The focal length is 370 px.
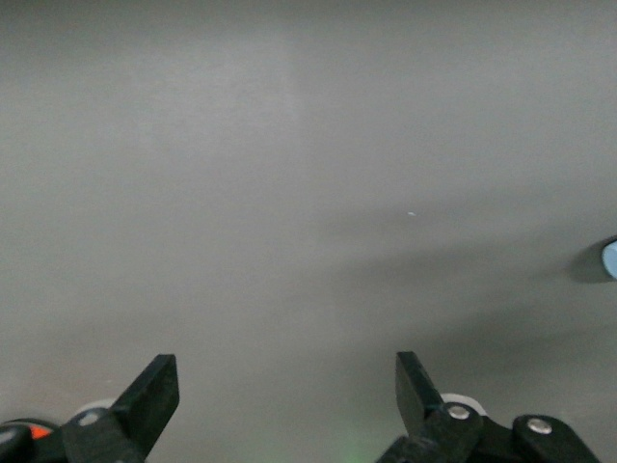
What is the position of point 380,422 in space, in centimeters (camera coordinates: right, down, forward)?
(11.7, 31.7, 63.2)

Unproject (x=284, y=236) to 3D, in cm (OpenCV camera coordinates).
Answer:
(-3.9, 0.2, 54.8)

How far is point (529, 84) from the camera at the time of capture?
1.614ft

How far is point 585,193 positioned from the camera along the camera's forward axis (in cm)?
52.9

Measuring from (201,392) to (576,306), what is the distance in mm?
614

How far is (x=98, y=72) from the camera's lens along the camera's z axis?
0.490 metres

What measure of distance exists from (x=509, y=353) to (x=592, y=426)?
0.700 ft

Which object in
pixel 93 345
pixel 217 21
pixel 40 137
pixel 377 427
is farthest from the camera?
pixel 377 427

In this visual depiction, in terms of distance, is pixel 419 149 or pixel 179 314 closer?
pixel 419 149

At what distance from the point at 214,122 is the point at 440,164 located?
1.037 feet

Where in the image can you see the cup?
(609, 258)

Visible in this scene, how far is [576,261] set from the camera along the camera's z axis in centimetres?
55.6

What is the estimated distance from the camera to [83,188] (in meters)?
0.529

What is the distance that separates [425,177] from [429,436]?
0.469 m

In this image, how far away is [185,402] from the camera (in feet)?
2.039

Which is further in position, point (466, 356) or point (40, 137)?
point (466, 356)

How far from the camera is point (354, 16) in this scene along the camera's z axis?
1.551 feet

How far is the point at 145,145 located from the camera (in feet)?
1.685
